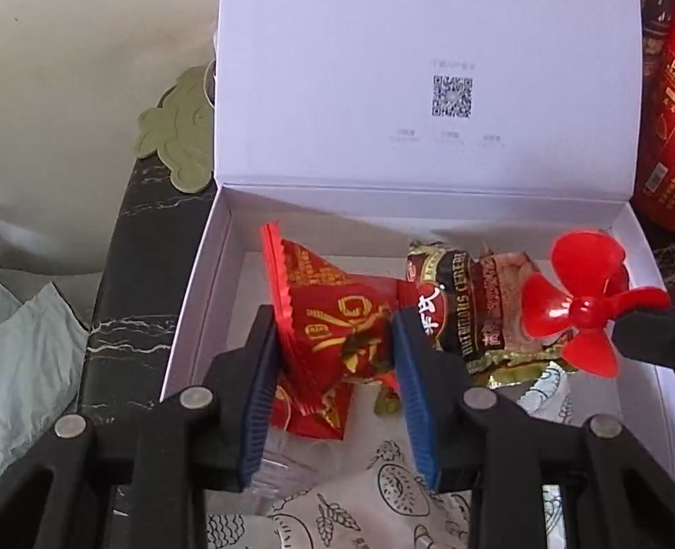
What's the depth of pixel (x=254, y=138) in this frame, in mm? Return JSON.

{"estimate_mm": 192}

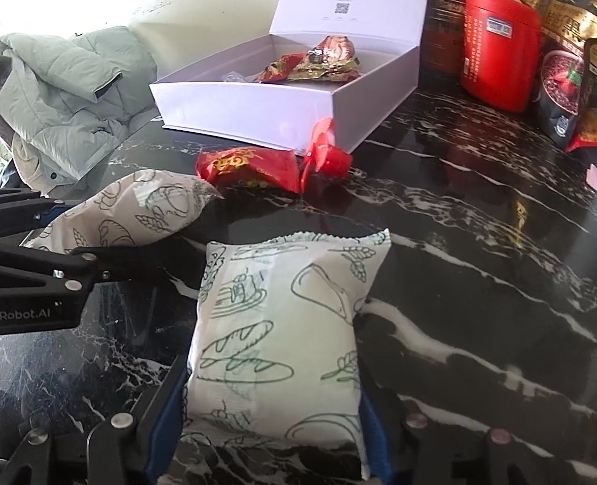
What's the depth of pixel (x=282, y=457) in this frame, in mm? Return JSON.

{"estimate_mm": 102}

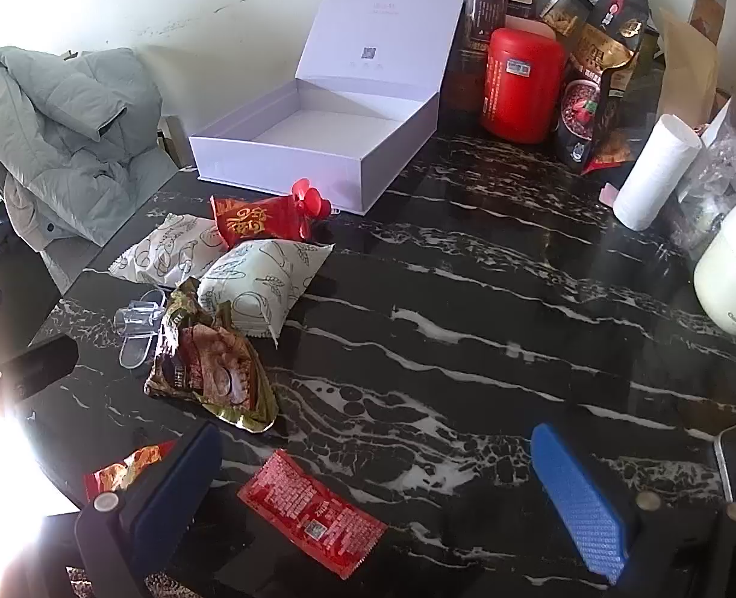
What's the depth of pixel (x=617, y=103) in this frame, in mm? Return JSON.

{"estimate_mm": 353}

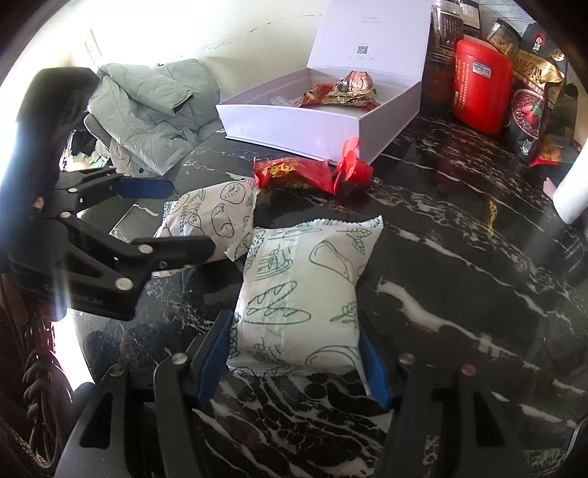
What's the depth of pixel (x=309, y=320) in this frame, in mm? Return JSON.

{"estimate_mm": 90}

